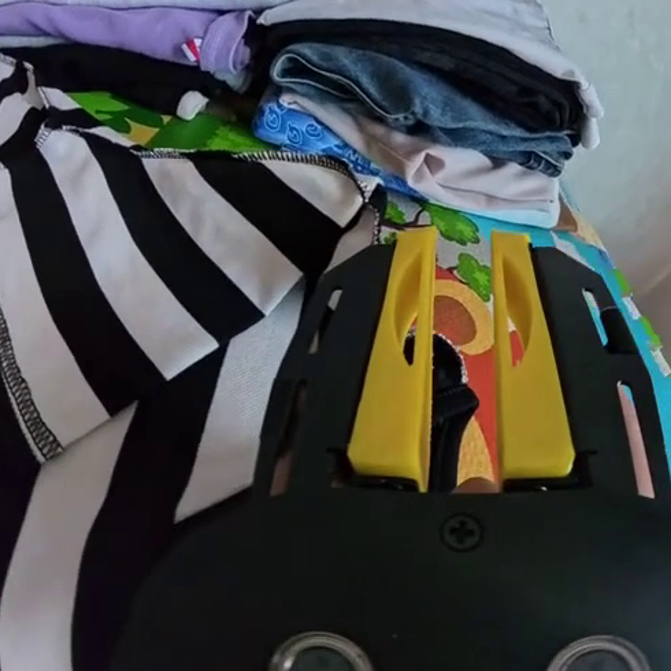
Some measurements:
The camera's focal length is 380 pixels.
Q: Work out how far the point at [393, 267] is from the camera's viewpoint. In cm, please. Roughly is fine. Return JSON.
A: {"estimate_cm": 10}
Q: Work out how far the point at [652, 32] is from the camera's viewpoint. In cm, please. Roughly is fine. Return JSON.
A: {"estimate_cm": 45}
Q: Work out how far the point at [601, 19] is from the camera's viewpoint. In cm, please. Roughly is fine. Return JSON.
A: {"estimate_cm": 46}
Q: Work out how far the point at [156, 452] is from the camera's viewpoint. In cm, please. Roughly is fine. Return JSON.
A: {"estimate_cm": 20}
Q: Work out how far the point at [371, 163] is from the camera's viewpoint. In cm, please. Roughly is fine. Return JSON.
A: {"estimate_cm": 38}
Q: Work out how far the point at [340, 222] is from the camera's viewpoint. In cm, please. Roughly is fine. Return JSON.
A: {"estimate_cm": 29}
